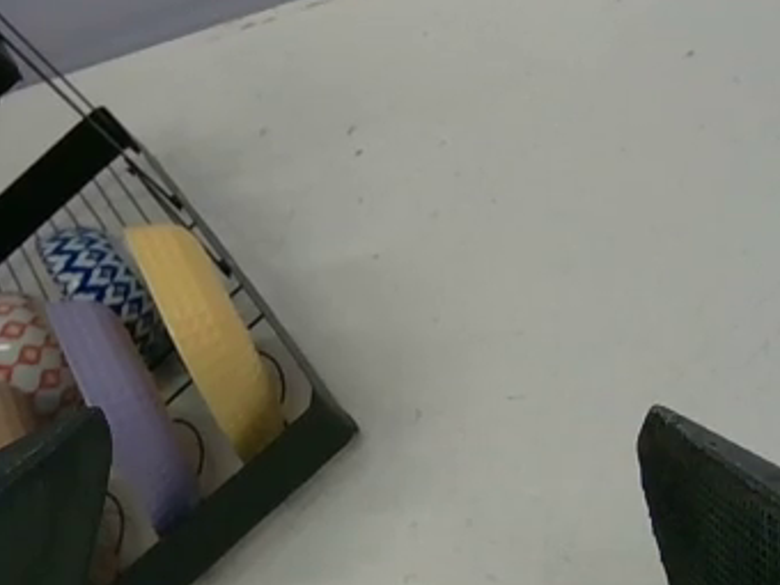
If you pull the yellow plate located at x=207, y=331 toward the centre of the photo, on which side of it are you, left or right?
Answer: right
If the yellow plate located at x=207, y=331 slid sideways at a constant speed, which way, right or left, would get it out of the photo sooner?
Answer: left
